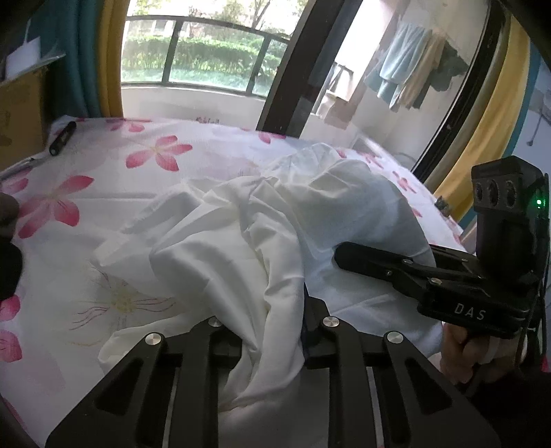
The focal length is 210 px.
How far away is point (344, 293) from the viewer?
4.76 inches

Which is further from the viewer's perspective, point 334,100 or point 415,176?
point 334,100

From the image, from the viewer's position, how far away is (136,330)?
0.098 m

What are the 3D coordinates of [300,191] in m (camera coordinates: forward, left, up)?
(0.123, -0.017, 0.020)

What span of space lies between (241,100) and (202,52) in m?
0.564

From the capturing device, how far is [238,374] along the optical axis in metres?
0.062

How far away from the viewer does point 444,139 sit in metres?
0.657

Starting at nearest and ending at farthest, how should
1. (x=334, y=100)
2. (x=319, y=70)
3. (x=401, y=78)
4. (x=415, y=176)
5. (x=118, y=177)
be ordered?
1. (x=118, y=177)
2. (x=319, y=70)
3. (x=415, y=176)
4. (x=401, y=78)
5. (x=334, y=100)

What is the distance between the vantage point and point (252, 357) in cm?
6.5

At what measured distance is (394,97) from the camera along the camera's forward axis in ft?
3.500

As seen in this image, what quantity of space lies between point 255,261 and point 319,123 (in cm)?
212.2

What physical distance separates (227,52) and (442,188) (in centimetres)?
174.0

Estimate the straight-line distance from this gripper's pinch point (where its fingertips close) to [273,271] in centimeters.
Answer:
4.5

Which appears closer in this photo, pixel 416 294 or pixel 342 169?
pixel 416 294

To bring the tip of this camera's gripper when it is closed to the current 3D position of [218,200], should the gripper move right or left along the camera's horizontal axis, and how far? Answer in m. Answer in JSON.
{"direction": "left", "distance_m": 0.032}

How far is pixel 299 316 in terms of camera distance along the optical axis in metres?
0.079

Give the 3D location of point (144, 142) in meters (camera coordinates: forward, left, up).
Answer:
(0.250, 0.185, 0.119)

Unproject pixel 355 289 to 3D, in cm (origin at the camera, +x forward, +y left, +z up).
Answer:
(12.2, -5.2, -4.0)

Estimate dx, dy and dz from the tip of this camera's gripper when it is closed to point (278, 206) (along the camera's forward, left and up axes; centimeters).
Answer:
(-1.2, -0.3, 4.5)

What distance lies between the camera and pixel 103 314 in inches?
3.96

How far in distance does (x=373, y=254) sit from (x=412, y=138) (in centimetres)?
215.4

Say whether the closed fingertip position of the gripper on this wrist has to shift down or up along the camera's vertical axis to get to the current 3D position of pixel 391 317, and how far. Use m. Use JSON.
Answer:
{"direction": "down", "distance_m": 0.025}

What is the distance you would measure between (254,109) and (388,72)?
113.4cm

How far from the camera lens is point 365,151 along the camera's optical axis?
1.988 metres

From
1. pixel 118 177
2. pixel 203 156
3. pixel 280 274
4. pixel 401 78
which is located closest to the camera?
pixel 280 274

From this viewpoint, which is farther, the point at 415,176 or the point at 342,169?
the point at 415,176

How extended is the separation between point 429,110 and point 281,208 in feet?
6.409
